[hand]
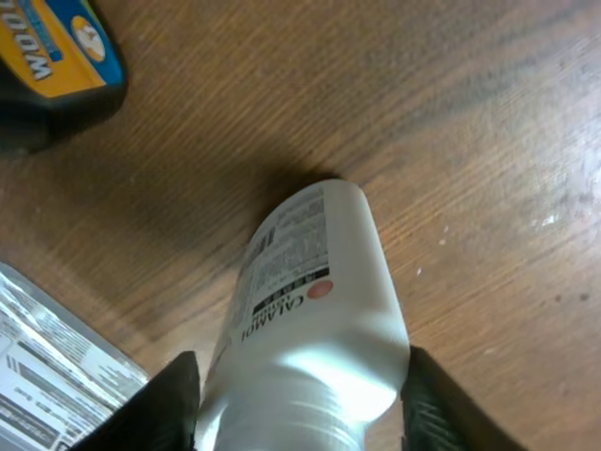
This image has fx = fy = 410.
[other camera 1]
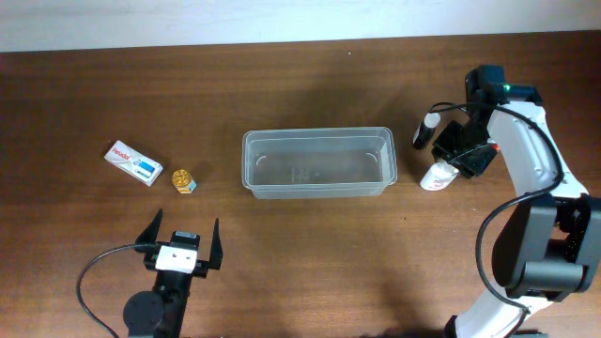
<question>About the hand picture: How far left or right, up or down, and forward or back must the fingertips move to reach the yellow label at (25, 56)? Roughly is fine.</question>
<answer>left by 0.06 m / up by 0.07 m / forward by 0.03 m</answer>
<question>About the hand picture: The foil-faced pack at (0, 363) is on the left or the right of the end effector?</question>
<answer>left</answer>
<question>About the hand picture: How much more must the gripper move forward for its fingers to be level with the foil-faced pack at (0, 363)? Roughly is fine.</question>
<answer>0.05 m</answer>
